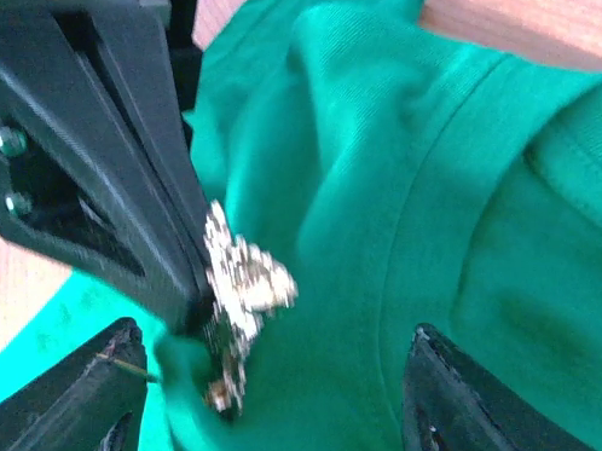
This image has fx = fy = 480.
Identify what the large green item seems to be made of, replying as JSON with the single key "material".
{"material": "fabric"}

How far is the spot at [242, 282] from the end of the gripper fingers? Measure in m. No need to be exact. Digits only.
0.02

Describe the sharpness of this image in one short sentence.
The image is rather blurry, with little fine detail visible.

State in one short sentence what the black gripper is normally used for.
It is used for grasping and holding objects.

